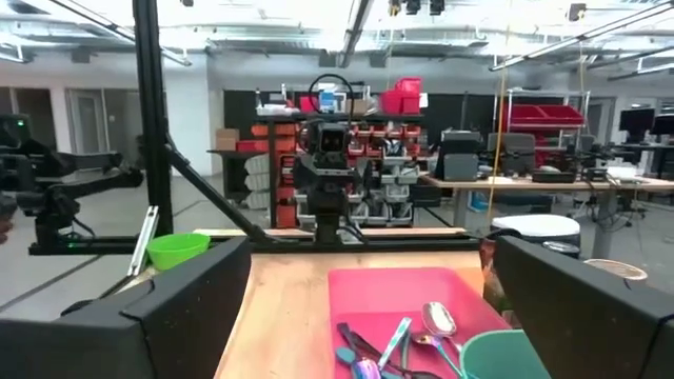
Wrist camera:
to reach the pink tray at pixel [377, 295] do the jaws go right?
Yes.
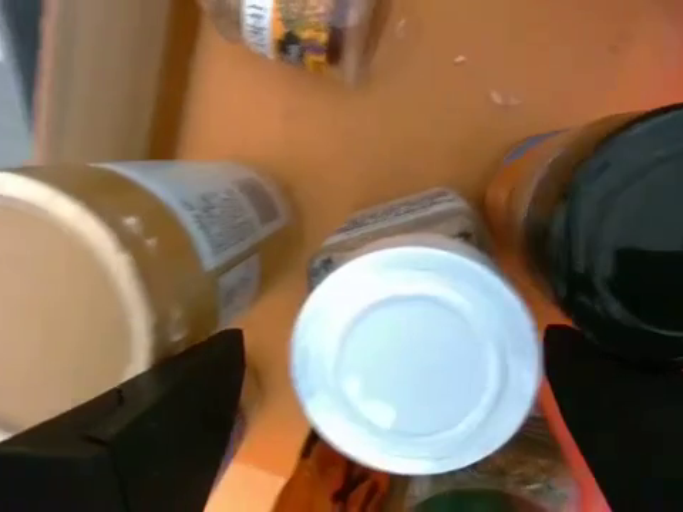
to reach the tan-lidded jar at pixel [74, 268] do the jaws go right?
No.
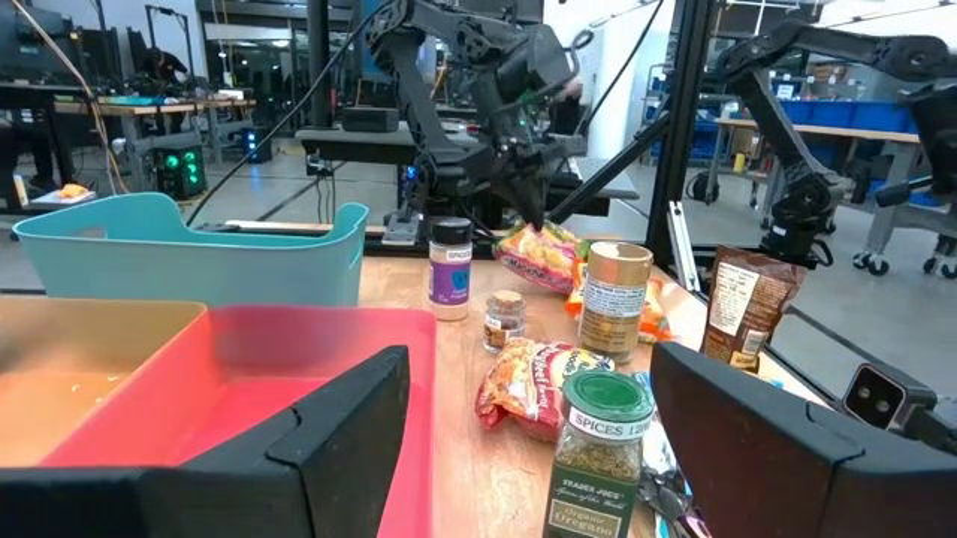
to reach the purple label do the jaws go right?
No.
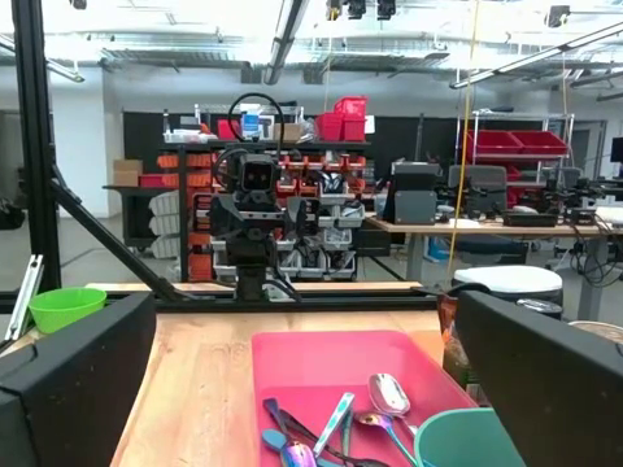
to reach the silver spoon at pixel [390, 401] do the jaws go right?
Yes.
